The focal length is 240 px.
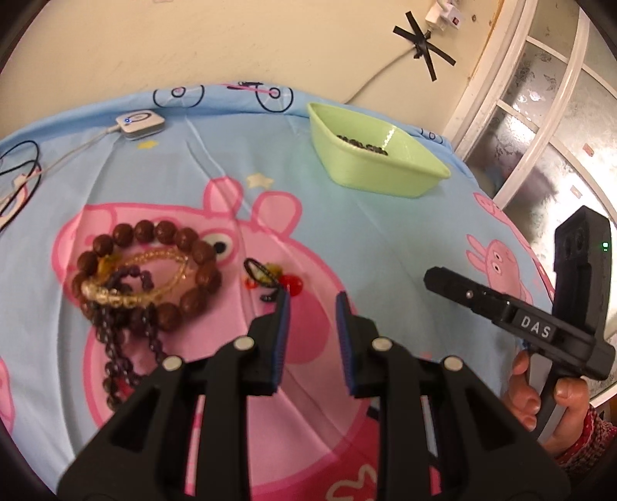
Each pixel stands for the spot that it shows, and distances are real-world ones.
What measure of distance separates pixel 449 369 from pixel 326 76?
475 millimetres

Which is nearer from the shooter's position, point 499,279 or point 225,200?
point 225,200

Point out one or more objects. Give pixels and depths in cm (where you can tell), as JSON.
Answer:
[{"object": "tangled bead bracelets", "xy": [147, 274]}, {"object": "green tray", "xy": [376, 170], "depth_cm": 23.4}]

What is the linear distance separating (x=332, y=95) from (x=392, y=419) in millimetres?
499

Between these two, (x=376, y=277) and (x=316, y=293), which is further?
(x=376, y=277)

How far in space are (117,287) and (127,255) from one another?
0.038 metres

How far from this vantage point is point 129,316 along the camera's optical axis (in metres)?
0.093

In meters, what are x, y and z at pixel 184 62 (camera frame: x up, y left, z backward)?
(0.286, 0.199, -0.250)

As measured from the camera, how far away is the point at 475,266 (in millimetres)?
236

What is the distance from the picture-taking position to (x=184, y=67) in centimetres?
25.7

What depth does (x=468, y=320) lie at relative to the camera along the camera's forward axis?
0.177 m

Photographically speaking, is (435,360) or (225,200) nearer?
(435,360)

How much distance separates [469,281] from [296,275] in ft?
0.399

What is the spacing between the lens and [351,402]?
0.111 m

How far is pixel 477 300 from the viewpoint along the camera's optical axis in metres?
0.128

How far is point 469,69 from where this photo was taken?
431 millimetres

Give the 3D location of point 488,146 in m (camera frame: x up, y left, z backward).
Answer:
(0.301, -0.539, -0.532)

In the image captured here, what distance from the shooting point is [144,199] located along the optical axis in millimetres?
163
